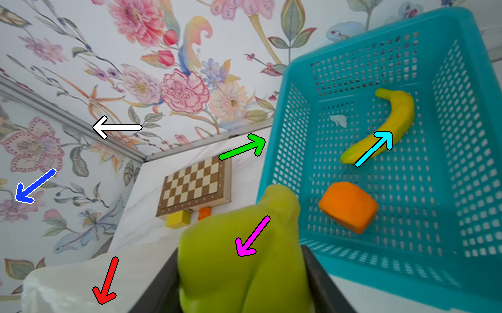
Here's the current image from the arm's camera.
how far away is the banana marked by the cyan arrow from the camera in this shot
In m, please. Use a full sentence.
The picture puts the banana marked by the cyan arrow at a depth of 0.318 m.
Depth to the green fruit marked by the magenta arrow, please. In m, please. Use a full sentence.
By my estimate, the green fruit marked by the magenta arrow is 0.071 m from the camera.
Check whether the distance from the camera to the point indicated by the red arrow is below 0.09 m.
no
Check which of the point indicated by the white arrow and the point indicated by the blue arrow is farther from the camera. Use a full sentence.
In this photo, of the point indicated by the white arrow and the point indicated by the blue arrow, the more distant one is the point indicated by the white arrow.
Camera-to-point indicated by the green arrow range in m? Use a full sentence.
The range from the camera to the point indicated by the green arrow is 0.499 m.
